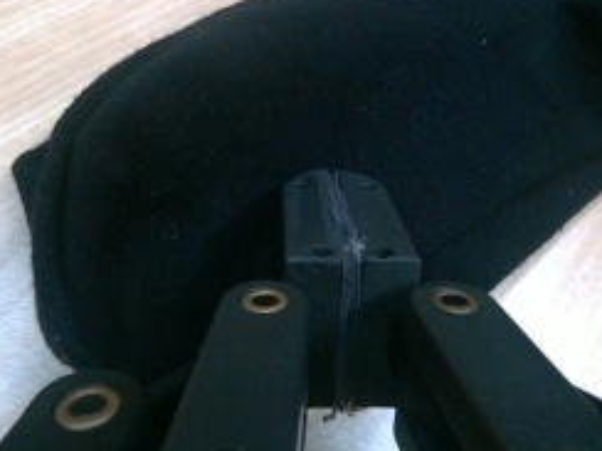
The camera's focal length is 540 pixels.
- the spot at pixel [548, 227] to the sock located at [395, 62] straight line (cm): 5
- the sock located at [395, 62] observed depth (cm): 12
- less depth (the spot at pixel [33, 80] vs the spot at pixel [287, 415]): spot at pixel [287, 415]
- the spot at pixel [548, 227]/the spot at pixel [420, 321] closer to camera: spot at pixel [420, 321]
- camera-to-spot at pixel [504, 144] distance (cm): 12
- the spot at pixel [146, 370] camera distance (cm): 9
